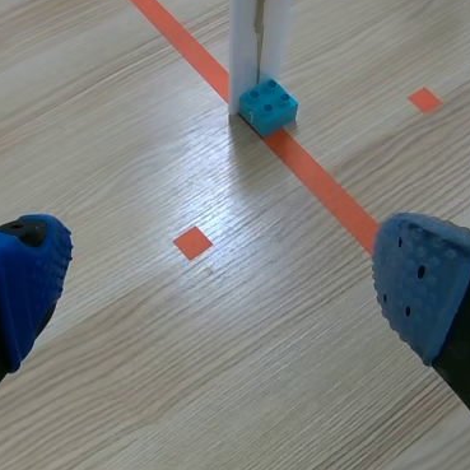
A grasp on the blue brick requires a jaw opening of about thirty-eight millimetres.
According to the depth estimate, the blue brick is three hundred seventy-one millimetres from the camera.
